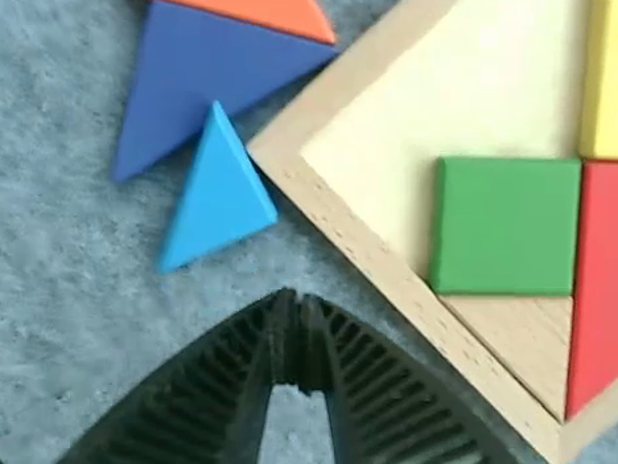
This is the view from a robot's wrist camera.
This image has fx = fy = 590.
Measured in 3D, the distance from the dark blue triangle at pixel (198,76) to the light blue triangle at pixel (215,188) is three centimetres.
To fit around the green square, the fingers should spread four centimetres.
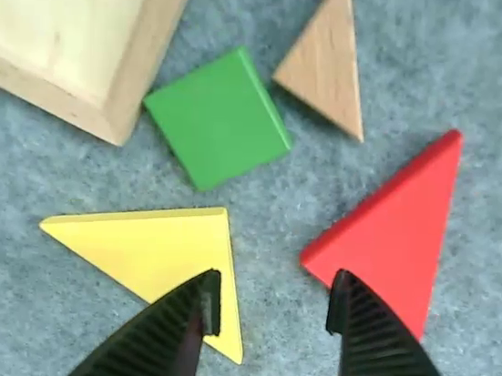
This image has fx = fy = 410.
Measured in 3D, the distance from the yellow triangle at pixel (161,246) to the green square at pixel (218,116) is five centimetres.
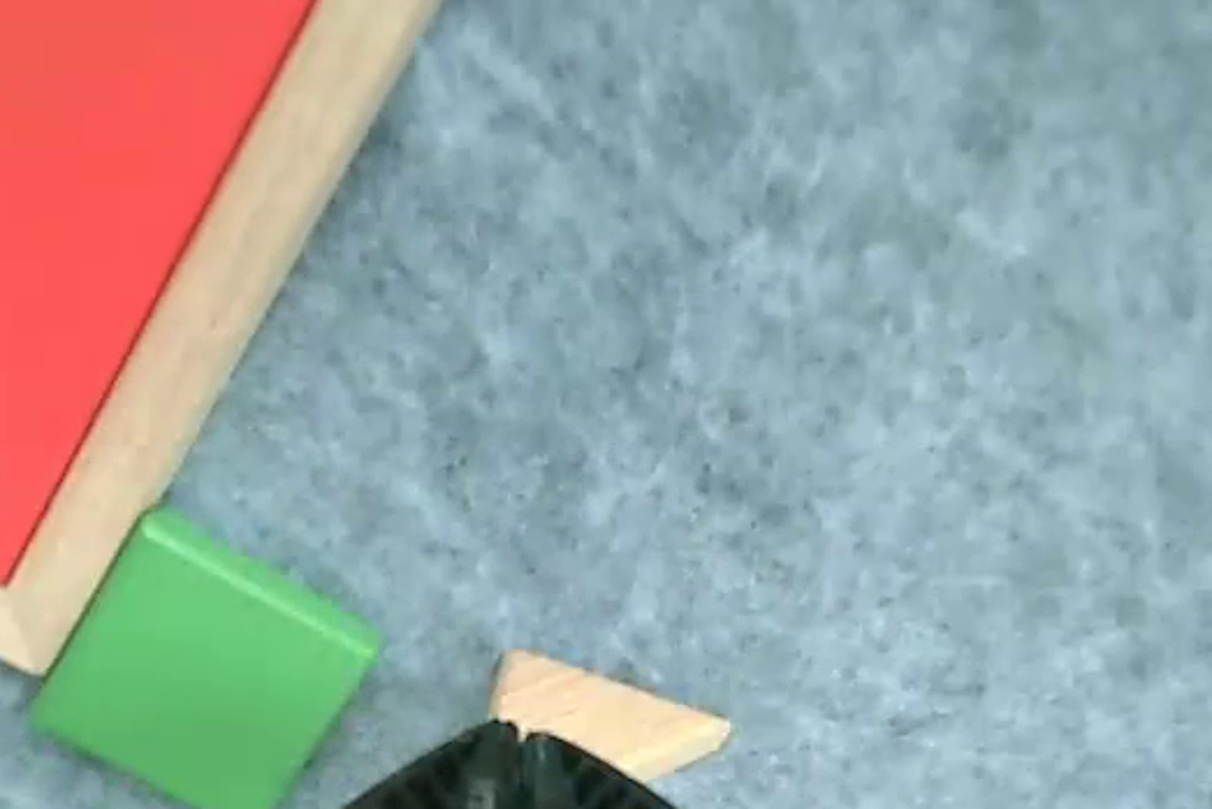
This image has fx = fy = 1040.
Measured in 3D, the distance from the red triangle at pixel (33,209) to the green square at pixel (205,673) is six centimetres.
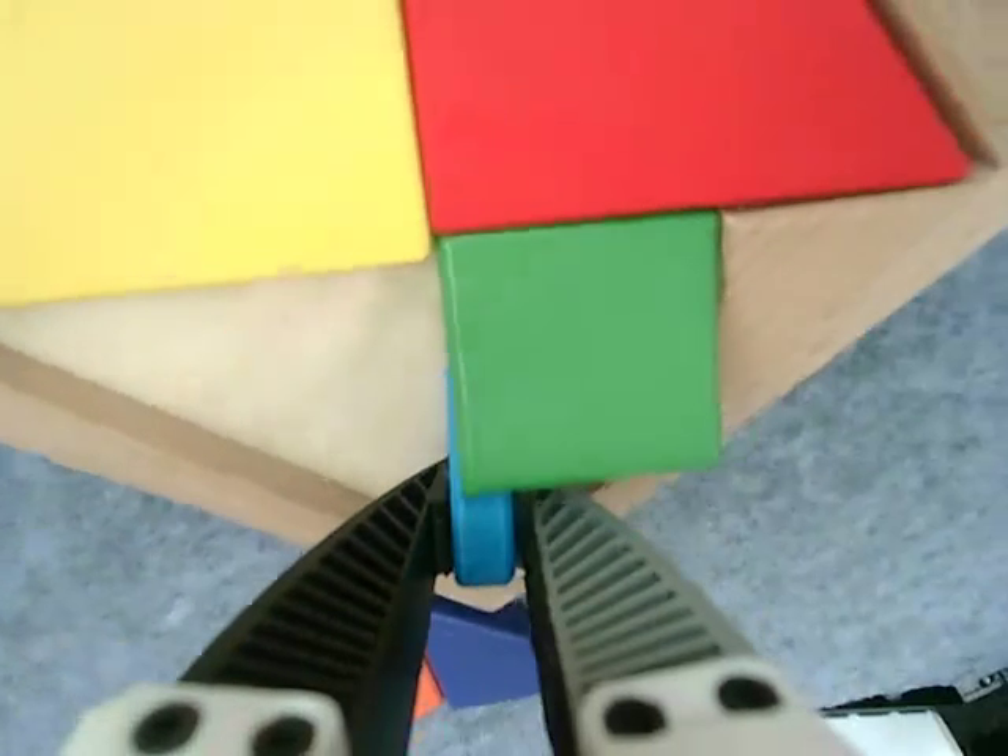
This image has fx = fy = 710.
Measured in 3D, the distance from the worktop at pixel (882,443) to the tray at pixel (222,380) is twelve centimetres.
